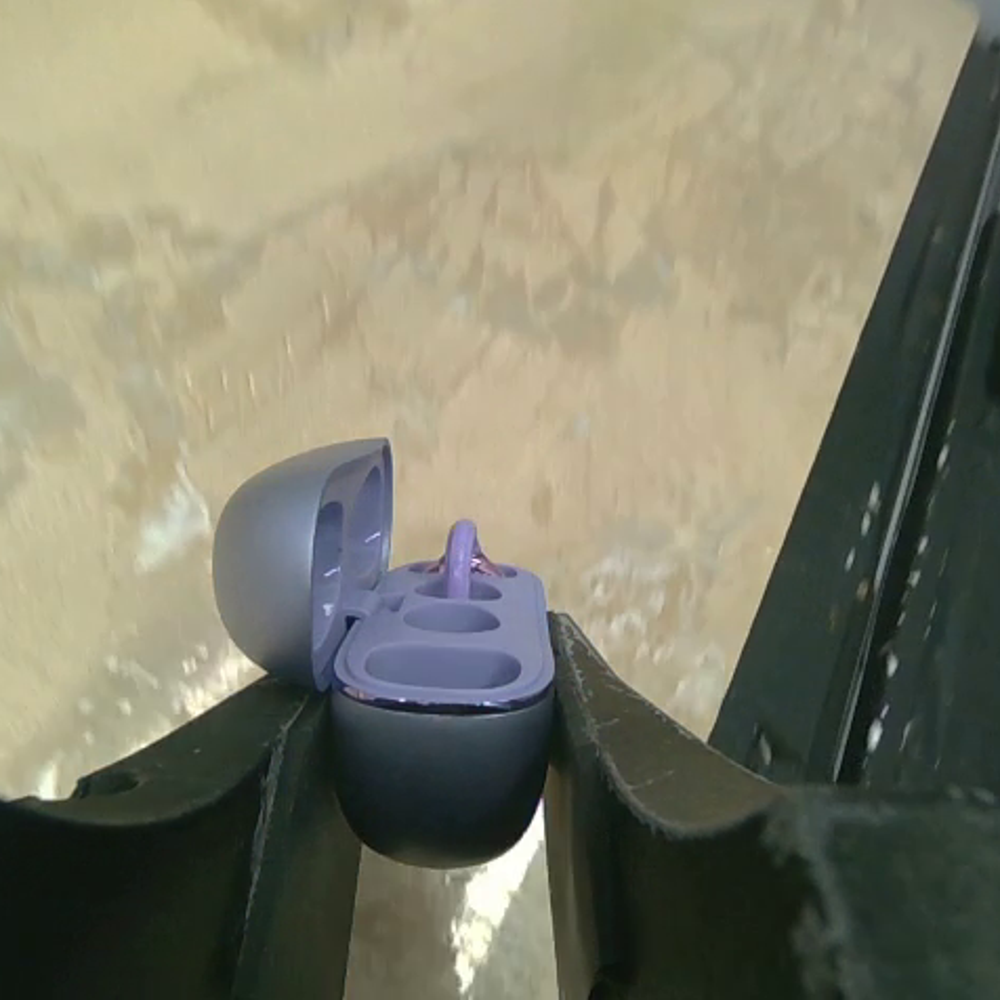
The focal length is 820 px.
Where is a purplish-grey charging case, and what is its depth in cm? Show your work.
Location: (440, 683)
Endpoints: (291, 460), (524, 827)
Span in the image = sqrt((524 - 291)^2 + (827 - 460)^2) = 435 px
Real span: about 5.2 cm
Depth = focal length * real span / span in the image = 820 * 5.2 / 435 = 9.8 cm
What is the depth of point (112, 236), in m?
0.229
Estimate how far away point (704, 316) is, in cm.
28.7
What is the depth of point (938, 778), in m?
0.218
